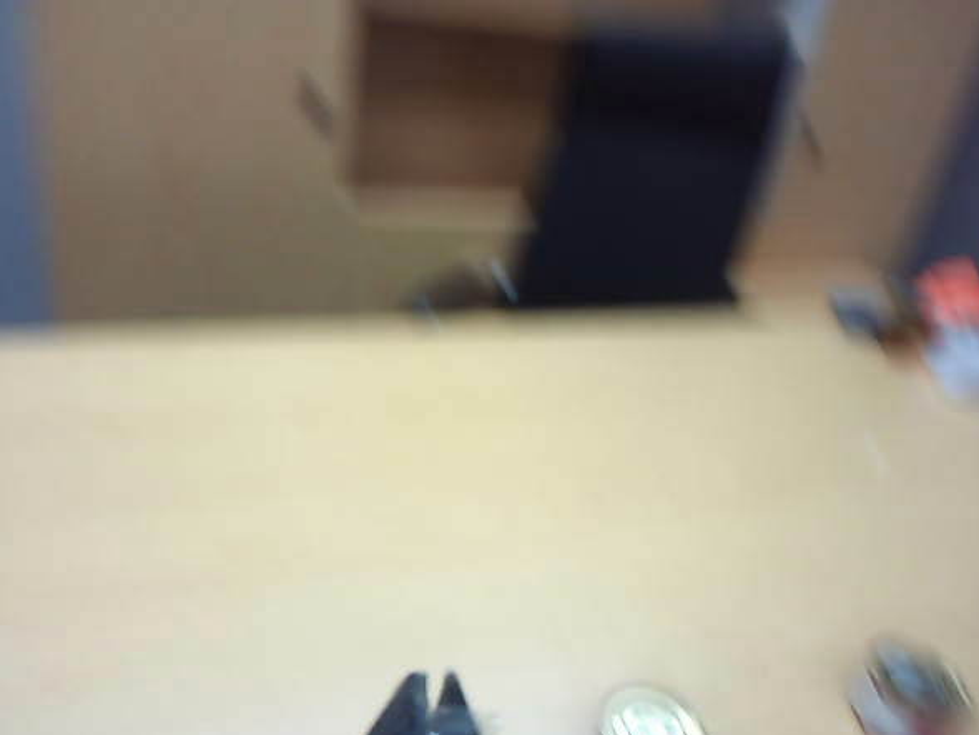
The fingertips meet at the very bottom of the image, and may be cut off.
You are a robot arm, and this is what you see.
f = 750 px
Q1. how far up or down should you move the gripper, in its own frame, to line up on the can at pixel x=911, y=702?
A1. down: 28.3 centimeters

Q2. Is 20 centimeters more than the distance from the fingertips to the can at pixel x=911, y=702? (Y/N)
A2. N

